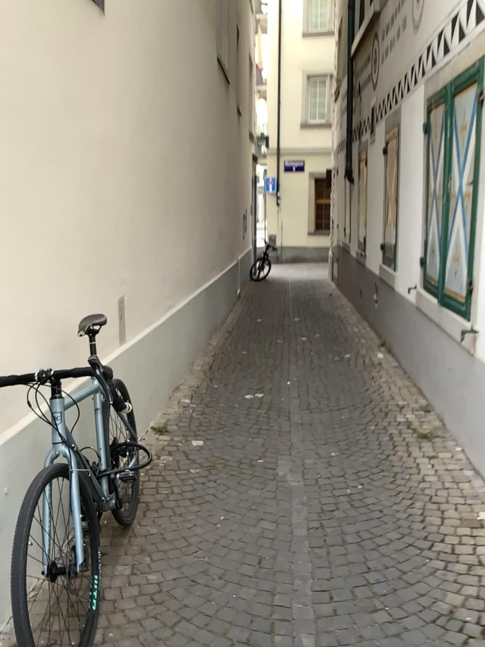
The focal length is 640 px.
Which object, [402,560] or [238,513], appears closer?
[402,560]

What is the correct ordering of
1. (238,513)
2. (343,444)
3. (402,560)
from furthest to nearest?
(343,444)
(238,513)
(402,560)

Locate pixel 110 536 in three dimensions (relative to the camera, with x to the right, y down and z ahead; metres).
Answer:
(-0.60, 0.97, 2.89)

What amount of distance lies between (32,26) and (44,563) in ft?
6.67

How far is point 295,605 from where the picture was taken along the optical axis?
8.07 feet

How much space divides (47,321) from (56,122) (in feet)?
2.90

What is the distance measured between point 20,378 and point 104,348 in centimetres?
150

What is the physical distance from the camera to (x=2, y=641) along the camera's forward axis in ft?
7.06

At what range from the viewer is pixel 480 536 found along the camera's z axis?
290 cm

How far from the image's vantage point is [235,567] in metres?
2.72

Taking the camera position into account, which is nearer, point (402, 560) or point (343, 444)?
point (402, 560)

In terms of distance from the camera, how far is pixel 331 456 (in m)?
4.00

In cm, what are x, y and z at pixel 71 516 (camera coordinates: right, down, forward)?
(-57, 64, 212)

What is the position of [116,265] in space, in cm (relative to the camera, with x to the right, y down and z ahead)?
(-73, -34, 370)

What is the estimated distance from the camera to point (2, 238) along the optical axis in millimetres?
2324

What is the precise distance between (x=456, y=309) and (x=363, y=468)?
132 centimetres

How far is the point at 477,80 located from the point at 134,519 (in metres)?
3.12

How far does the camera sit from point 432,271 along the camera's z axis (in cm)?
476

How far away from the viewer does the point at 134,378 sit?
4.19 m

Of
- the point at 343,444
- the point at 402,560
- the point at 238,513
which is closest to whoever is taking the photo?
the point at 402,560

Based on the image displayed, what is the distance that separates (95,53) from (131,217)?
1001 mm

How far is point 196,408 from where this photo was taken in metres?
4.93

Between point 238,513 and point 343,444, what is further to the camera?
point 343,444
